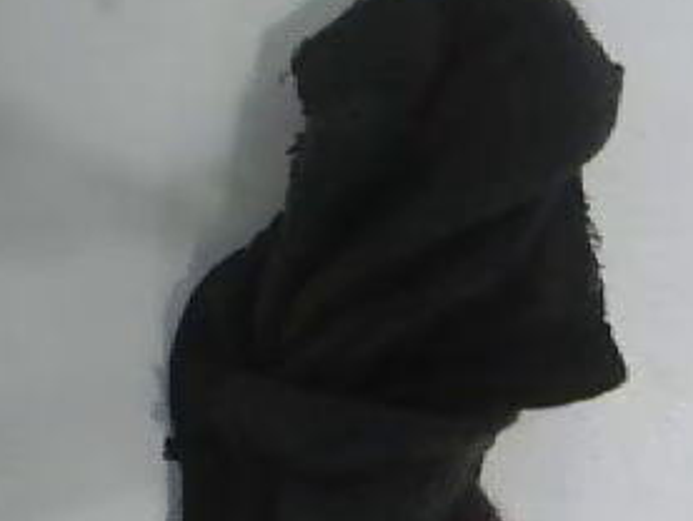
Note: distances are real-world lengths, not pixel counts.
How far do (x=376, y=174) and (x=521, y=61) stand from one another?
0.026 metres

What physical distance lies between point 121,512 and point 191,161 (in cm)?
6.2

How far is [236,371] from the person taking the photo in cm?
20.3

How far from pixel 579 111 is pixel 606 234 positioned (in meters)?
0.035

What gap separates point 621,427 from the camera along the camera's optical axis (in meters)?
0.211

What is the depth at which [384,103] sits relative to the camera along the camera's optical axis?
18.9cm

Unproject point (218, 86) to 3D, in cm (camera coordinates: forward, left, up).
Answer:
(21.2, 2.1, 2.9)

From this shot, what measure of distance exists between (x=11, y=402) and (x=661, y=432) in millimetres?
110

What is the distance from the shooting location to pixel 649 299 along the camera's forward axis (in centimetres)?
20.9

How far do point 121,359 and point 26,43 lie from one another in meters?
0.055

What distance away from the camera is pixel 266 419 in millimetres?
197

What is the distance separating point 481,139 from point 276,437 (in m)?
0.054

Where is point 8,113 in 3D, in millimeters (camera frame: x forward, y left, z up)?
(215, 57, 25)

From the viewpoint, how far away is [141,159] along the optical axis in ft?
0.702

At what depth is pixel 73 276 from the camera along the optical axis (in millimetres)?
217

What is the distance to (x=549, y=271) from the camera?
0.601ft

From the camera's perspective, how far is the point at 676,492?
211 millimetres

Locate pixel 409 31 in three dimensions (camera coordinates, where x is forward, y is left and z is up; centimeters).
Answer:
(19.0, -0.9, 3.3)
